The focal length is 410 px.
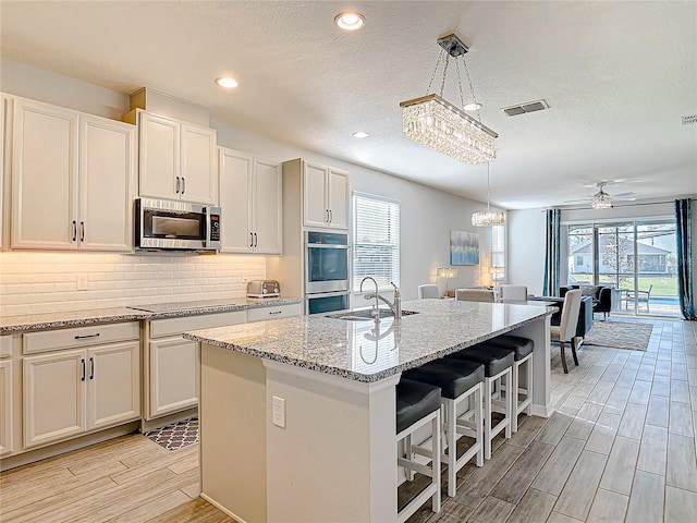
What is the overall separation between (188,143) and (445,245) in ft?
19.1

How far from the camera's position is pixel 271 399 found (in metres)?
1.85

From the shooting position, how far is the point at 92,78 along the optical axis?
3189 mm

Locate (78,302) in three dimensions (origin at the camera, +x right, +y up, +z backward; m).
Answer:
(-2.15, -0.33, -3.24)

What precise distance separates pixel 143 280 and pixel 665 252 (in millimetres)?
10885

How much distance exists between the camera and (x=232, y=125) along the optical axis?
14.1 ft

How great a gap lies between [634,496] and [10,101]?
4502mm

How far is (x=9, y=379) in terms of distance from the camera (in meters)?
2.52

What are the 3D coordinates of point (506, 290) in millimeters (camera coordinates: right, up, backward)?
(2334, -425, -5977)

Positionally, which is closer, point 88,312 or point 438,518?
point 438,518

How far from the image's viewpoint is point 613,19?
2.35 metres

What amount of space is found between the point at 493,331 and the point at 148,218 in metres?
2.75

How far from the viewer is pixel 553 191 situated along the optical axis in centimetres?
830

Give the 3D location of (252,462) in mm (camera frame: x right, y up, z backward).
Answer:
(-470, -979, -1978)

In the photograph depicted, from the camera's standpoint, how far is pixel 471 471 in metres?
2.52

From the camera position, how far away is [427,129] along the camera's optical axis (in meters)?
2.42

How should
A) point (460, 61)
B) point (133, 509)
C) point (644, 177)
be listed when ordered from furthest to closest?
point (644, 177) → point (460, 61) → point (133, 509)

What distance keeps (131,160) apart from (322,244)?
2.04 metres

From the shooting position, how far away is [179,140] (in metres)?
3.52

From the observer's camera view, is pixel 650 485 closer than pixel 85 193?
Yes

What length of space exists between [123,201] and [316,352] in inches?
92.8

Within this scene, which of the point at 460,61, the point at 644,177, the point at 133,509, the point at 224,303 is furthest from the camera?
the point at 644,177

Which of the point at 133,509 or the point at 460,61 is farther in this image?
the point at 460,61
